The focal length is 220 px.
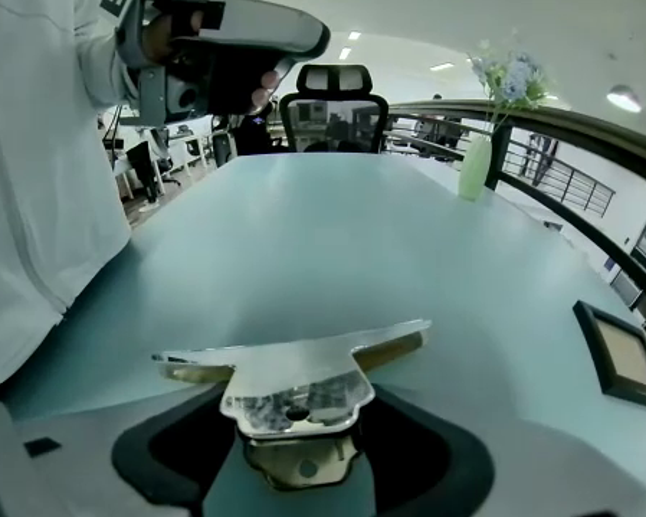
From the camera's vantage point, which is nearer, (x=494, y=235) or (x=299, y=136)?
(x=494, y=235)

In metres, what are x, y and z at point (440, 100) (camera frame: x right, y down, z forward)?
(0.588, -0.779, 0.895)

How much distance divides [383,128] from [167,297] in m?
1.182

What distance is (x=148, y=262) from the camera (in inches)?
8.35

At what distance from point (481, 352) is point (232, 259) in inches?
9.62

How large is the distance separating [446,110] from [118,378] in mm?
1334

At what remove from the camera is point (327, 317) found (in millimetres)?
165

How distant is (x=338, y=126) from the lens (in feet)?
3.312

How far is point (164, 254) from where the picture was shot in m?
0.228

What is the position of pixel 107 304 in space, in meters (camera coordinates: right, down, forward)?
(-0.214, 0.042, 0.154)

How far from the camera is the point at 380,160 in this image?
0.712 meters

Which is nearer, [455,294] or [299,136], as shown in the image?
[455,294]

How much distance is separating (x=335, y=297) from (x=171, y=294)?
0.152 metres

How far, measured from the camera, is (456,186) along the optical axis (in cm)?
51.7

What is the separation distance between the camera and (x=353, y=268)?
21.6 cm

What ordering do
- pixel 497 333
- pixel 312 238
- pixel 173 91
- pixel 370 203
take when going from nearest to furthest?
pixel 173 91, pixel 497 333, pixel 312 238, pixel 370 203

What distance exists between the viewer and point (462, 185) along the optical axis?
42.9 cm

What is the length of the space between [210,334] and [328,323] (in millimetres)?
90

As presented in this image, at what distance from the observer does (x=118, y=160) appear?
1912 mm

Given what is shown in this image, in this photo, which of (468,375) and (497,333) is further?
(497,333)

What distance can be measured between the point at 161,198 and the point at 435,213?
3.610 meters

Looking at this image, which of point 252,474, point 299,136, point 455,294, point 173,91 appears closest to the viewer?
point 252,474

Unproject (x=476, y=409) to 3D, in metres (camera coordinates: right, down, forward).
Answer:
(0.100, 0.093, 0.105)
